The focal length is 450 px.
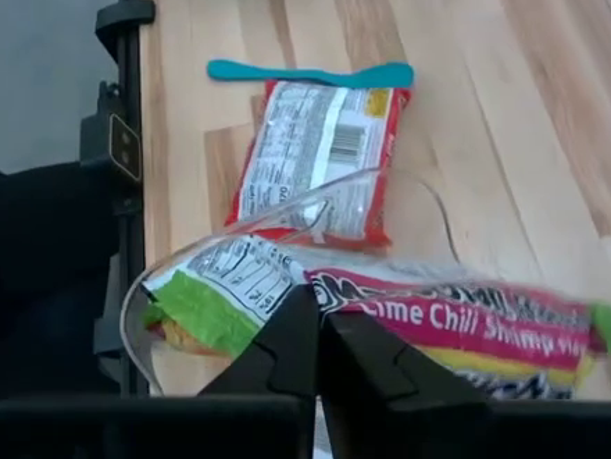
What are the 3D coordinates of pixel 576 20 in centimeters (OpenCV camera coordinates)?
(21.8, -16.9, 37.8)

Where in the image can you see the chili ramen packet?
(440, 310)

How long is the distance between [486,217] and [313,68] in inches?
7.37

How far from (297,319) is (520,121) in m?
0.329

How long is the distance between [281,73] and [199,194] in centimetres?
12.5

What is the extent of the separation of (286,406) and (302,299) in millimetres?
59

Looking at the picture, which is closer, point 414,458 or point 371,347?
point 414,458

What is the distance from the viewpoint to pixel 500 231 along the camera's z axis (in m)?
0.324

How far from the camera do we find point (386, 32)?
1.292ft

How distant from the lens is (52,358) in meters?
0.579

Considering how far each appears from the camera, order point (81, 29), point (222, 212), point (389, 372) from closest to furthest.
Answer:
point (389, 372)
point (222, 212)
point (81, 29)

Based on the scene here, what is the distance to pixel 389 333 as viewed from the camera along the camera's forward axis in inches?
3.12

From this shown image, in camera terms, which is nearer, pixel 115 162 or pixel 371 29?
pixel 115 162

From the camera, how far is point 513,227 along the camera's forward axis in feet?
1.066

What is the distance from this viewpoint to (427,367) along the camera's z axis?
6.7 centimetres

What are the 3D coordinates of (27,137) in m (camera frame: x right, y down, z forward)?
(-0.931, -0.309, 1.440)

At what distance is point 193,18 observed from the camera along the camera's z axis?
1.392ft

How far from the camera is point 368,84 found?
0.364m
